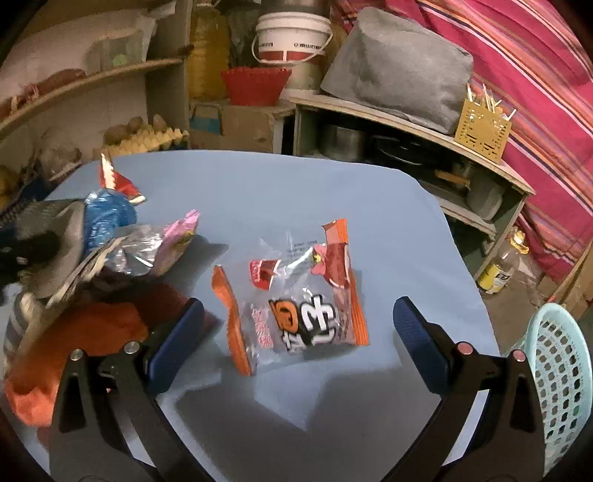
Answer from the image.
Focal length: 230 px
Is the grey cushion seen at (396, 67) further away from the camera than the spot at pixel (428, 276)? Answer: Yes.
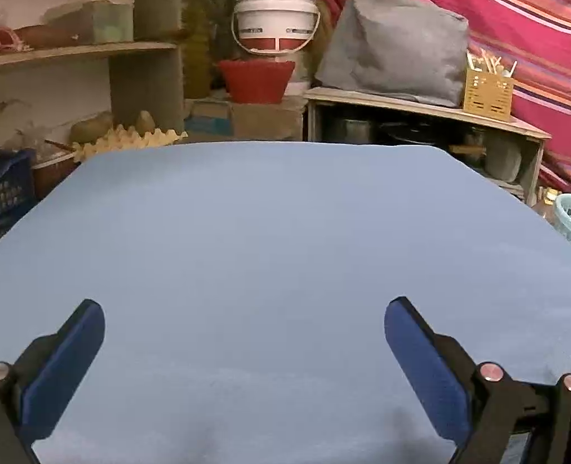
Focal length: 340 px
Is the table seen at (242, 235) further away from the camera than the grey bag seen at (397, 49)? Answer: No.
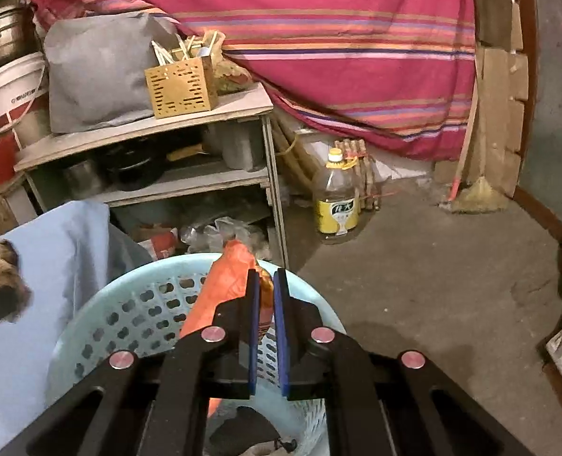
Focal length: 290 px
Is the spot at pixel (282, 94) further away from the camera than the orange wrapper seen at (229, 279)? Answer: Yes.
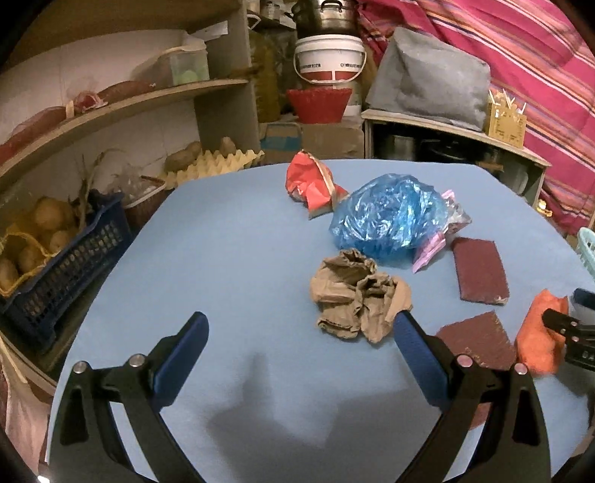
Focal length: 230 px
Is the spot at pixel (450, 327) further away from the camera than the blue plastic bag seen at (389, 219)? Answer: No.
